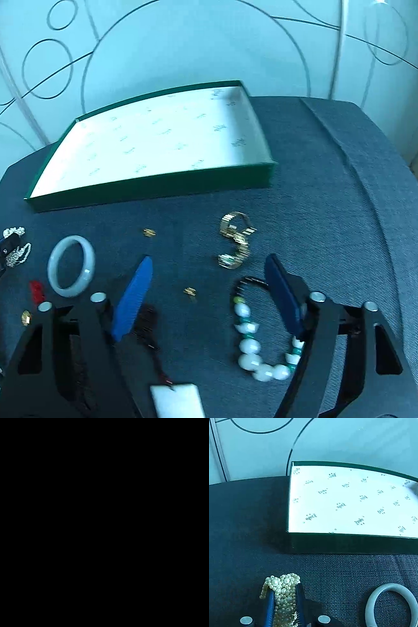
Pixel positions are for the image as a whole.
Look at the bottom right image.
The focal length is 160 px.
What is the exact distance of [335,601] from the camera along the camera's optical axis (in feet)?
0.46

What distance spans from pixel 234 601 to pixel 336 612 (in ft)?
0.34

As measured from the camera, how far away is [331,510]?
0.24 m

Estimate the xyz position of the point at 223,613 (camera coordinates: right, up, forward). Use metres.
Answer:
(-0.087, -0.088, 0.116)

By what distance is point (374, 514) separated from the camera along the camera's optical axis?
0.25m

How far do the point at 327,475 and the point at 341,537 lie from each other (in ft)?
0.68

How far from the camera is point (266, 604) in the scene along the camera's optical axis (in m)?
0.08

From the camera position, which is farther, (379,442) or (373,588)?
(379,442)

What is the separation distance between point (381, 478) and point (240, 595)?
361 mm

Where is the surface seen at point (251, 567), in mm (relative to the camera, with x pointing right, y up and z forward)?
(-70, -49, 161)

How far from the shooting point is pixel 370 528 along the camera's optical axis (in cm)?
22.1

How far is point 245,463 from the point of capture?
0.34m

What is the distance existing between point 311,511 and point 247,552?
0.371 feet

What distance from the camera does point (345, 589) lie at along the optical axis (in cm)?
15.0

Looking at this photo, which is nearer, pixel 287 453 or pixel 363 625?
pixel 363 625

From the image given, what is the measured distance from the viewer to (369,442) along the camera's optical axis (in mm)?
328
